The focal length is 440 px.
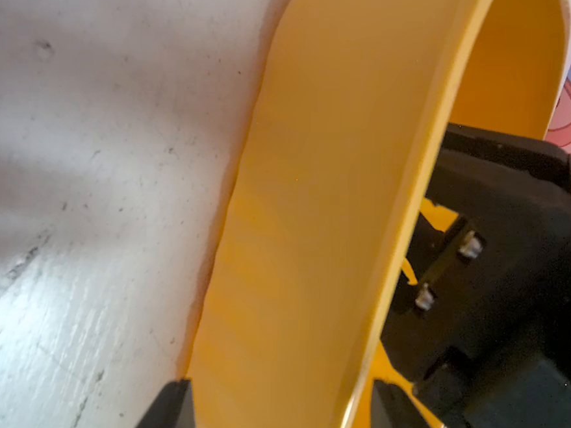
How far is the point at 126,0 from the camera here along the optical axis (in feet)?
0.31

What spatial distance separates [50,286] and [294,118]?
7.5 cm

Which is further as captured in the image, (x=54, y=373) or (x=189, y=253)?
(x=189, y=253)

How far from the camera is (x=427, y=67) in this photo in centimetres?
9.5

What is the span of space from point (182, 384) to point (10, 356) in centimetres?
4.5

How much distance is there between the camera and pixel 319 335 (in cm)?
11.5

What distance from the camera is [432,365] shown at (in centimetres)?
14.7

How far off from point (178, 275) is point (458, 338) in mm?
89

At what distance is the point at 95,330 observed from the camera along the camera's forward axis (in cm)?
12.5

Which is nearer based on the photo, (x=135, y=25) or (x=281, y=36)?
(x=135, y=25)

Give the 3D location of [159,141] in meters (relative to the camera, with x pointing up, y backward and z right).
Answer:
(0.019, -0.117, -0.034)

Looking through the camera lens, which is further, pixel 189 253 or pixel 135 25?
pixel 189 253

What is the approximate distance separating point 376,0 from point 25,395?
0.423 feet

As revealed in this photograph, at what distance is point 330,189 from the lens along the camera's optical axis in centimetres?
11.3

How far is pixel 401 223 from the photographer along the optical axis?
99 millimetres

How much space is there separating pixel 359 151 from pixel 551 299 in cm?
6.8

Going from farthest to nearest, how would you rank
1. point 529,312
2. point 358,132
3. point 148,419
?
point 529,312
point 358,132
point 148,419

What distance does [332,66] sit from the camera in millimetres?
113

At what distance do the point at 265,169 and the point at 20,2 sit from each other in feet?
0.24

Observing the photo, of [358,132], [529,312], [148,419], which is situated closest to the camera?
[148,419]

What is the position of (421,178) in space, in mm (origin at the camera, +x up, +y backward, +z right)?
(8, -97, 30)

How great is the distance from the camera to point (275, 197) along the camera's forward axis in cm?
12.7

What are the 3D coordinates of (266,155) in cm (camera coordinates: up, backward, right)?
(1.7, -13.0, -0.6)
